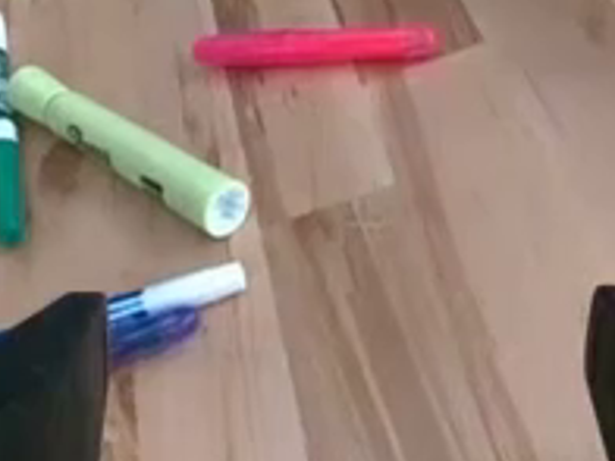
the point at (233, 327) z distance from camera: 29 cm
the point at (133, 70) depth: 39 cm
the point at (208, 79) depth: 37 cm
